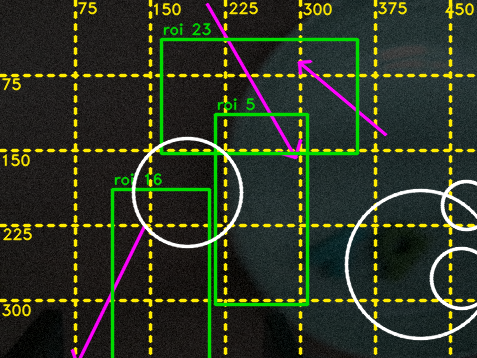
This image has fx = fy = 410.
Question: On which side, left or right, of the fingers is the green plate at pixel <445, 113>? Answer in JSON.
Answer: {"result": "right"}

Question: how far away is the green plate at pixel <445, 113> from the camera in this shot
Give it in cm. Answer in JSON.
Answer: {"result_cm": 21}

